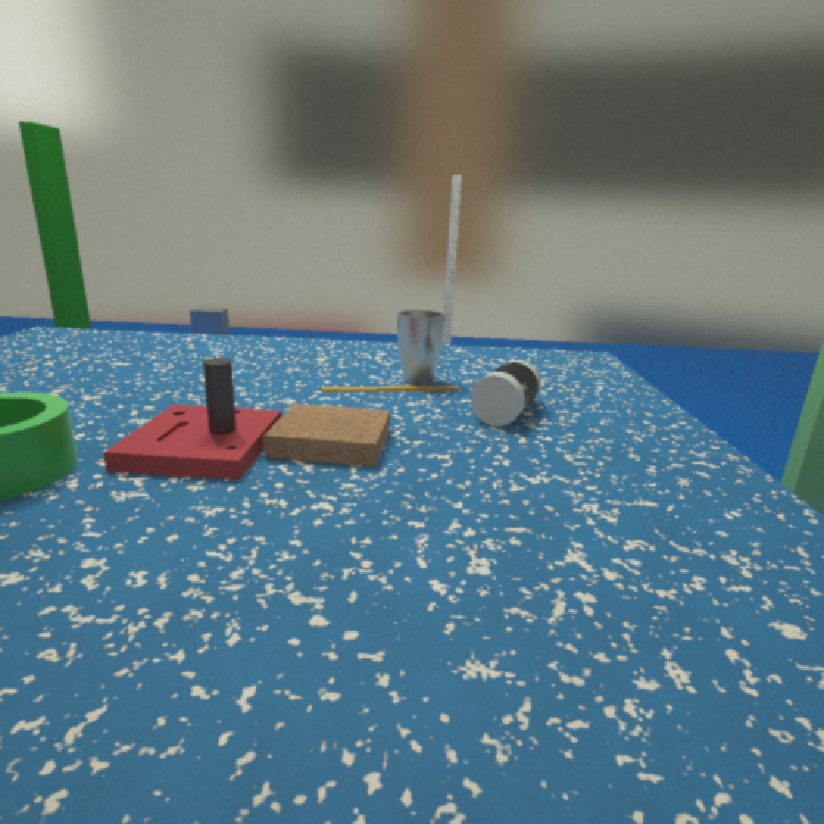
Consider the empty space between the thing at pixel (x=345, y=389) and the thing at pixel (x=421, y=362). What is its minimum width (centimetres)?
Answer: 1.6
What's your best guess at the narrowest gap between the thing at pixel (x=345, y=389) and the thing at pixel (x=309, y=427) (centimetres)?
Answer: 10.4
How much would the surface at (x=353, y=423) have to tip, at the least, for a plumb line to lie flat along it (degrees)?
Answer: 90
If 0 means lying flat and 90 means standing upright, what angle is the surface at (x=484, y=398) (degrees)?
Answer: 90
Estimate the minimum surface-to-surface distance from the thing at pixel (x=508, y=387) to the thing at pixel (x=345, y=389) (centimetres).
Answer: 5.5
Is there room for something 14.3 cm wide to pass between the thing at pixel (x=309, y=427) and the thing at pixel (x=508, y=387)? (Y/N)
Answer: N.
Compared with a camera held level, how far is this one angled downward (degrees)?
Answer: 20
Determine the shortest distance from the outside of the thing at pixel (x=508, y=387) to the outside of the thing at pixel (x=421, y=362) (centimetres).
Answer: 8.7
